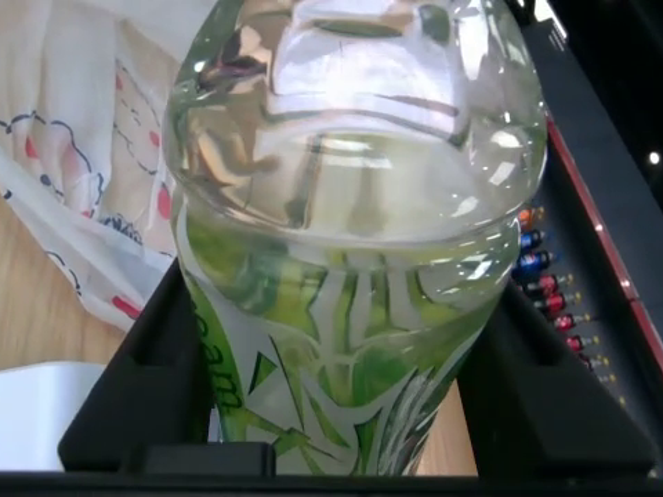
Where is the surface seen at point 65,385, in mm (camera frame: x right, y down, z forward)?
(-84, 43, 136)

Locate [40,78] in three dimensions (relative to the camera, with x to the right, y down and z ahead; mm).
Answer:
(-156, -92, 230)

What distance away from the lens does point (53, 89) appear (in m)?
0.237

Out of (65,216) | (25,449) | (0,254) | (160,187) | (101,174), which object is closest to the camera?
(25,449)

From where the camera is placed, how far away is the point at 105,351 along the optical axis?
0.223 meters

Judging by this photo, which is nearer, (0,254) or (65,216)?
(0,254)

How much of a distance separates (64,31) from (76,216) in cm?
11.9

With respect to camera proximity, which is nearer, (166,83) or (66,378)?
(66,378)

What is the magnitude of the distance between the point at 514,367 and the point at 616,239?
3.311m

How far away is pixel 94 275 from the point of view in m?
0.213

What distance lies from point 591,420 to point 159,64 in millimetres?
379

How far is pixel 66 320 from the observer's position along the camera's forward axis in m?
0.207

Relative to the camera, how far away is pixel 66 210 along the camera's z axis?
0.706 ft

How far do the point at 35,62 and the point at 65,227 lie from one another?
9.7 centimetres

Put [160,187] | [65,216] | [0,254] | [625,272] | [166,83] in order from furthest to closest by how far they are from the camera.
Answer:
[625,272], [166,83], [160,187], [65,216], [0,254]

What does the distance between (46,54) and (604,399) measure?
0.290 m

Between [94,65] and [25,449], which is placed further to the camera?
[94,65]

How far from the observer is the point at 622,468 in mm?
65

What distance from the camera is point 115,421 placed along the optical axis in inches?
2.58

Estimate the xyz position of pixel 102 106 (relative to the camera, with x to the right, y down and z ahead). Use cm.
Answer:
(-14.6, -9.0, 27.7)

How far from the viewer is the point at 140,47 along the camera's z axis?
332 millimetres

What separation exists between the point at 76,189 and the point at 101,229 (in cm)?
2.7

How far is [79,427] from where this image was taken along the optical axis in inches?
2.54
